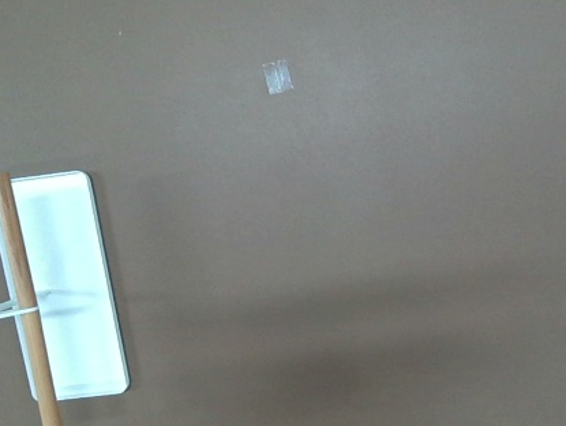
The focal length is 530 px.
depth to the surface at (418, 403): 21.5 inches
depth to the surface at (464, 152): 20.6 inches
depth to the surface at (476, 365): 21.1 inches
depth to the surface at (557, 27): 19.9 inches
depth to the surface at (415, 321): 21.3 inches
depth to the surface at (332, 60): 21.0 inches
